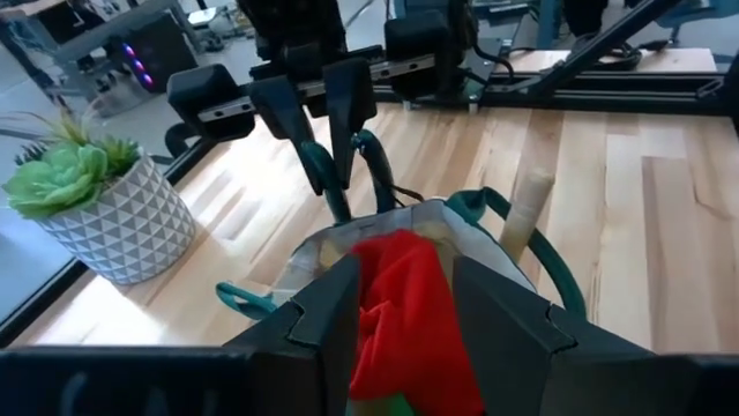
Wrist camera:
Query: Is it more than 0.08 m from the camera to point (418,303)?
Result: yes
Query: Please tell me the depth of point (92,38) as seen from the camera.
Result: 2.769 m
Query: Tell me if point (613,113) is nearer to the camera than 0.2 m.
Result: no
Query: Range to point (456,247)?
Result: 0.227 m
